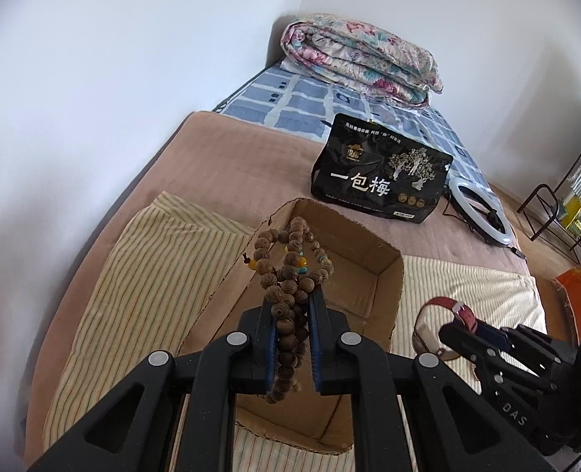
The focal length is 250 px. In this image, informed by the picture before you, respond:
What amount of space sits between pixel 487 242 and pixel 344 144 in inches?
17.94

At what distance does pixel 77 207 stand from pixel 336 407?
39.7cm

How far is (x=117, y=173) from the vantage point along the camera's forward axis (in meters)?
0.31

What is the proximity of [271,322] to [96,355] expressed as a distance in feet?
0.84

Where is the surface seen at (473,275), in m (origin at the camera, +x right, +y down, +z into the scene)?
(0.367, 0.085, 0.411)

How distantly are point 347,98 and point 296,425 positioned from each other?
1008 mm

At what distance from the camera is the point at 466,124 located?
1.34 meters

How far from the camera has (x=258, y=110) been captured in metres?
0.63

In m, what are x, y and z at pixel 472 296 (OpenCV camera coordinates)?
(0.337, 0.117, 0.374)

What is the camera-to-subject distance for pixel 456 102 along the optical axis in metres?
1.25

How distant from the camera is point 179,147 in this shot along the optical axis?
0.42 meters

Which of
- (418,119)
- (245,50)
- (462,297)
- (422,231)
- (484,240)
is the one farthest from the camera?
(418,119)

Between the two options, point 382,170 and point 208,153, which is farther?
point 208,153

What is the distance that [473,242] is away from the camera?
0.48 meters

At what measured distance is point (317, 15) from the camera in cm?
74.5

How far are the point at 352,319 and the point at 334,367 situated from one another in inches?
9.67

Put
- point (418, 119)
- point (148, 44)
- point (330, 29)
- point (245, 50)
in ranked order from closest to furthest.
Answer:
point (148, 44) < point (245, 50) < point (330, 29) < point (418, 119)

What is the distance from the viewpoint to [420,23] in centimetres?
93.2

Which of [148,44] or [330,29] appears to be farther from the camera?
[330,29]

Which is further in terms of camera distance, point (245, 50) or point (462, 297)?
point (245, 50)

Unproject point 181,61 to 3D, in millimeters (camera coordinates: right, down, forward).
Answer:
(-202, -318, 353)

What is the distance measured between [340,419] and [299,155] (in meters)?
0.46

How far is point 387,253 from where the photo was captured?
0.32m
